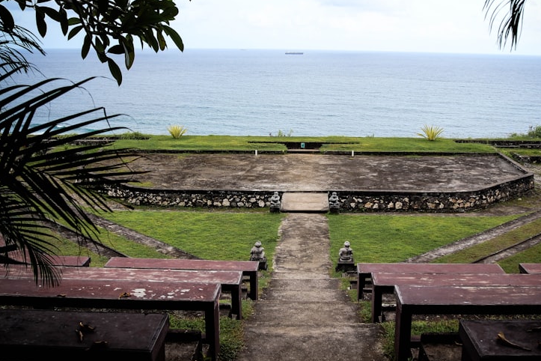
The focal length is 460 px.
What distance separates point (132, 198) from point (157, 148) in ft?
18.1

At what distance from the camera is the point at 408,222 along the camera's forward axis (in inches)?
425

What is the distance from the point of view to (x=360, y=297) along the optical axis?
608 cm

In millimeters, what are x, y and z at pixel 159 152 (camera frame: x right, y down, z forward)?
(-4255, -1089, 18211)

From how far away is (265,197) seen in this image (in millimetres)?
12391

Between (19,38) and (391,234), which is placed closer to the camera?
(19,38)

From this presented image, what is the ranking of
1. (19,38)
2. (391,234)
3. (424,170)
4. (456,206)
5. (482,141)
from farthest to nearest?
(482,141) > (424,170) > (456,206) > (391,234) > (19,38)

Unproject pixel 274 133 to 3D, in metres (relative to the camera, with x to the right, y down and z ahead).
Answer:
(0.51, -5.06, 50.18)

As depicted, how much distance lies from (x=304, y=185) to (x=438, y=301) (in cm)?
1030

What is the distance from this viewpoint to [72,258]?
222 inches

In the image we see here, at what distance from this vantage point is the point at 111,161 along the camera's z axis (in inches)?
635

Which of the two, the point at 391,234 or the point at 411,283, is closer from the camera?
the point at 411,283

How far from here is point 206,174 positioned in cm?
1493

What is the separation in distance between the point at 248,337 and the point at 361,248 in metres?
5.19

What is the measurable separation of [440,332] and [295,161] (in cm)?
1289

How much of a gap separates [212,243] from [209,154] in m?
9.04

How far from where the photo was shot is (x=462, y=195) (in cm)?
1212

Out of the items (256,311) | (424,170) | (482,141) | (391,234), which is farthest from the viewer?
(482,141)

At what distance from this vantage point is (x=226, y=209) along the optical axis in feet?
40.9

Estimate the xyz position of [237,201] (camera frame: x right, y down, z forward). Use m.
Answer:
(-0.87, 0.55, 12.48)

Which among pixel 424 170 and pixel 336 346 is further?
pixel 424 170

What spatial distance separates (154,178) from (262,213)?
14.5 feet

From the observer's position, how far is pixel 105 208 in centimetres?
240
